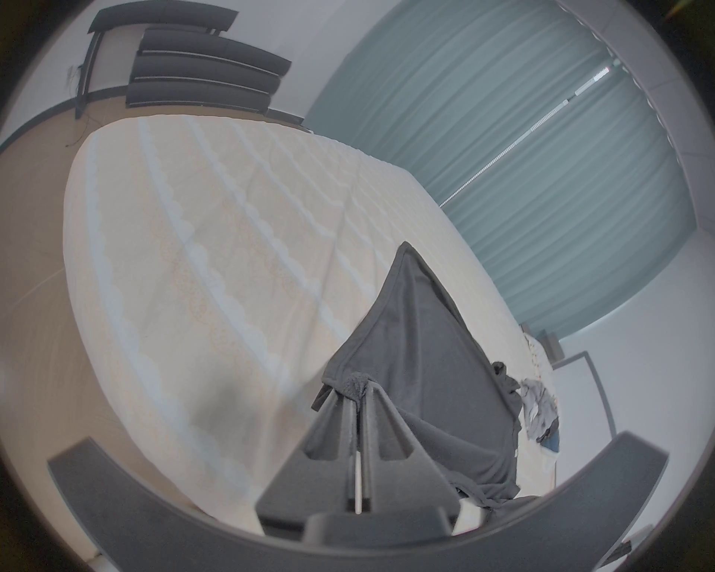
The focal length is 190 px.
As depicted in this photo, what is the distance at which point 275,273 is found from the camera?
0.577 ft

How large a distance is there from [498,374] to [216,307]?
22.19 inches

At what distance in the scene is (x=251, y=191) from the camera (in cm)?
20.3

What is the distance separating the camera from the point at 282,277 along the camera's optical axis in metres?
0.177

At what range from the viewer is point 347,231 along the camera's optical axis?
11.27 inches

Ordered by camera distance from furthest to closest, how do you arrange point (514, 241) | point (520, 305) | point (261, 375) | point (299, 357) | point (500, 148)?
point (520, 305) > point (514, 241) > point (500, 148) > point (299, 357) > point (261, 375)

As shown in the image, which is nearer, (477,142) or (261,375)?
(261,375)

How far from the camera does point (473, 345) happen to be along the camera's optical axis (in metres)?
0.367

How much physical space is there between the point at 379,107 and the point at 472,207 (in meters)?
1.156

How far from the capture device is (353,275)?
0.245 metres

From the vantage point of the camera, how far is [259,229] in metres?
0.186

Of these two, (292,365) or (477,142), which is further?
(477,142)

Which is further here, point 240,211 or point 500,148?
point 500,148

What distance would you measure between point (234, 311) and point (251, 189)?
0.159m

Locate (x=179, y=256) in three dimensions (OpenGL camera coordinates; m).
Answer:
(-0.144, 0.024, -0.122)

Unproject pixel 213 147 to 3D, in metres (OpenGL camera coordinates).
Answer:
(-0.199, 0.191, -0.192)

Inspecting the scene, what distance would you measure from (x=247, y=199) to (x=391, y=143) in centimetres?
167.5

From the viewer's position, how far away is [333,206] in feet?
0.974

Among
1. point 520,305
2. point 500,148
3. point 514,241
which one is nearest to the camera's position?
point 500,148

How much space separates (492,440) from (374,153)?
6.298 ft

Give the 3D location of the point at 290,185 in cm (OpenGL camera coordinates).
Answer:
(-9.7, 14.7, -25.6)

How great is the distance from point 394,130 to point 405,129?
97mm

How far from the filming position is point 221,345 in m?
0.118
